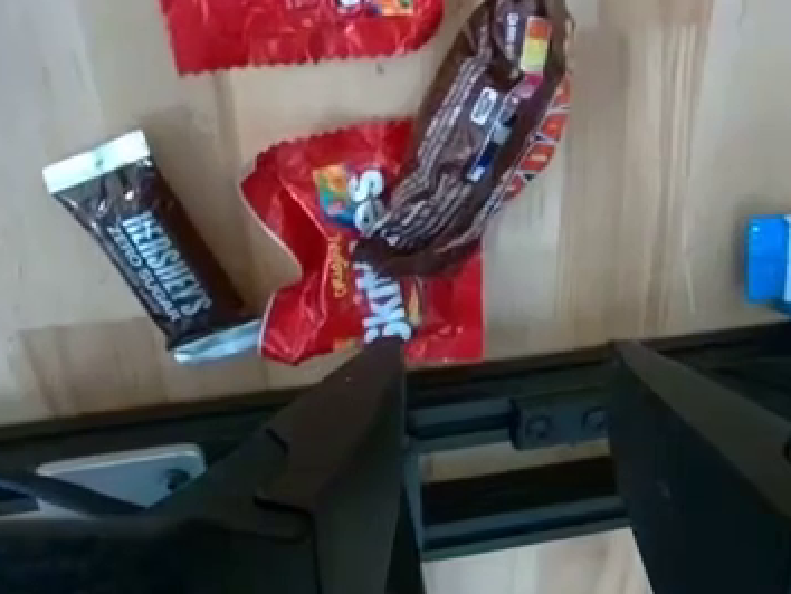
If the red packet at [311, 300] and the brown bar at [481, 126] swapped places, which way would the red packet at [311, 300] have to move across the image, right or left?
Options: right | left
=> right
Which arrow key, left or right, moves a cursor on this image from the red packet at [311, 300] toward the brown bar at [481, 126]?
Options: right | left
=> right
